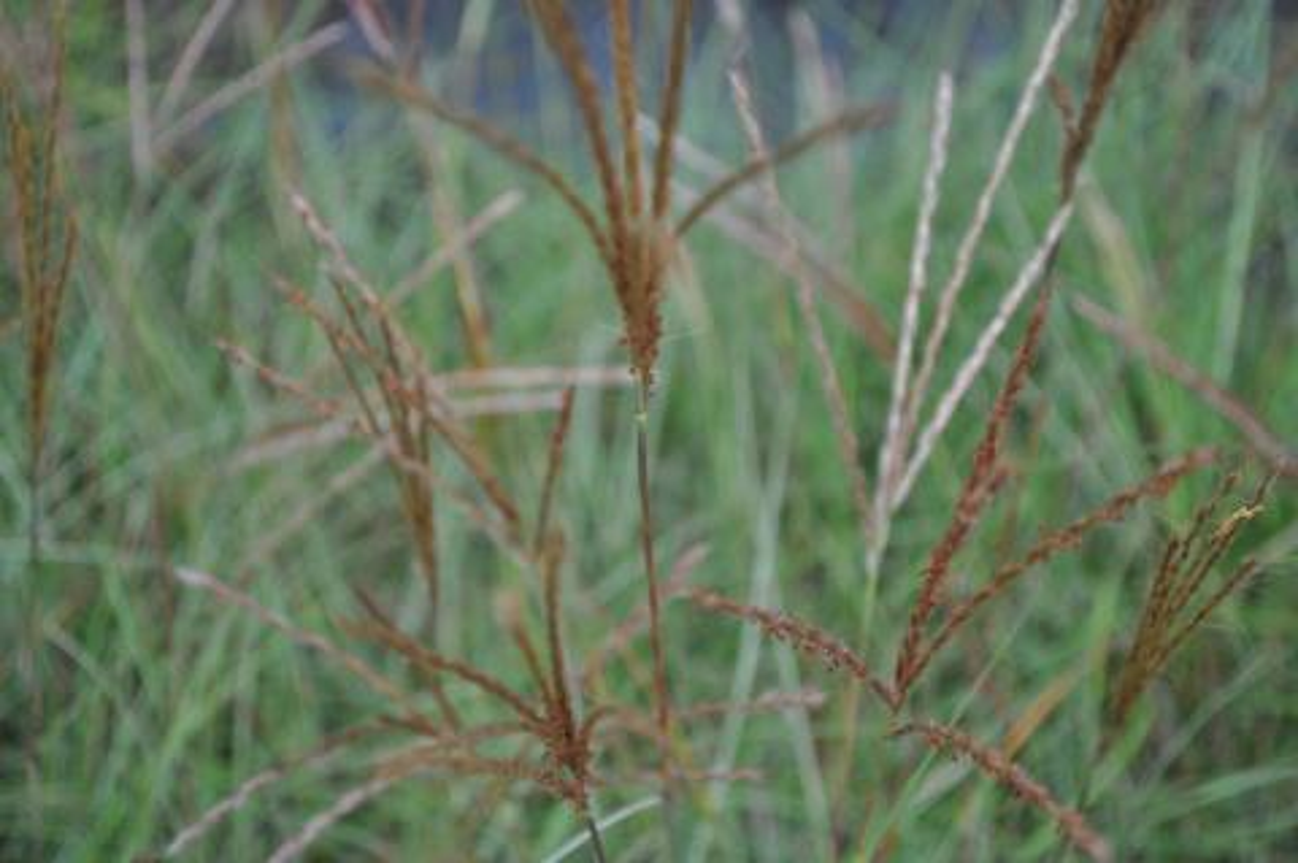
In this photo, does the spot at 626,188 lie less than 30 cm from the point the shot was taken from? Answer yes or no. No.
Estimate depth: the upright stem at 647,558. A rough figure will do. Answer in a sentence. The upright stem at 647,558 lies at roughly 74 cm from the camera.
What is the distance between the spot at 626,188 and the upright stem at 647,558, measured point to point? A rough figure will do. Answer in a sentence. The spot at 626,188 and the upright stem at 647,558 are 14 cm apart.
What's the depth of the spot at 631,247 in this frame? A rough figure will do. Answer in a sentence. The spot at 631,247 lies at roughly 63 cm from the camera.
